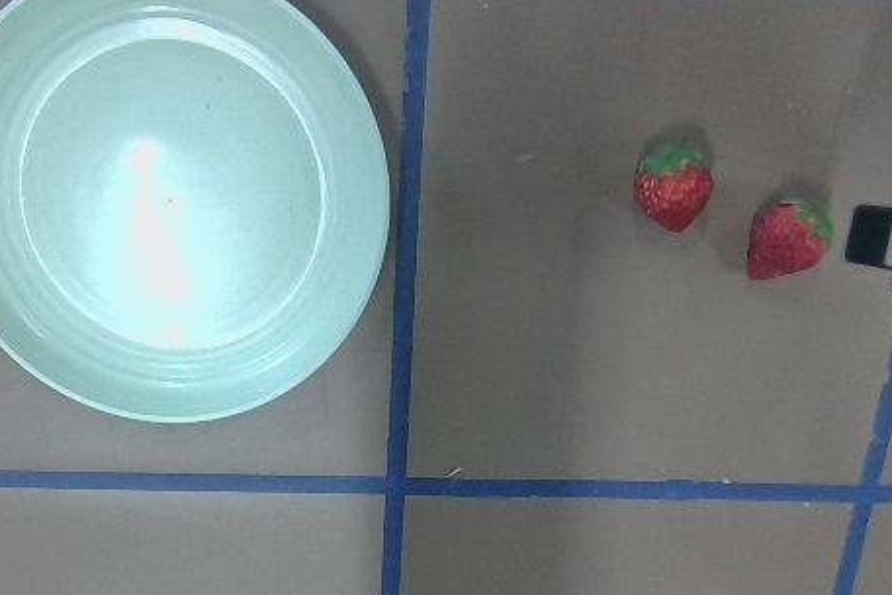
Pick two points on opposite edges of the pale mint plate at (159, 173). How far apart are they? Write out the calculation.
Actual size ≈ 19.5 cm
Edge pixels: (2, 346), (317, 31)
Size in pixels = √((317 − 2)² + (346 − 31)²) = 445 px
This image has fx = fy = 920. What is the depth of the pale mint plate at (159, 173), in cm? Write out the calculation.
Depth = focal length × actual size / size in pixels = 920 × 19.5 / 445 = 40.3 cm
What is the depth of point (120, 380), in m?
0.43
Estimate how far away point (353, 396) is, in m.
0.45
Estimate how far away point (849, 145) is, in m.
0.41
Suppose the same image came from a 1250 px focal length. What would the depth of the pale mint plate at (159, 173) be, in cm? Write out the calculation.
Depth = focal length × actual size / size in pixels = 1250 × 19.5 / 445 = 54.8 cm
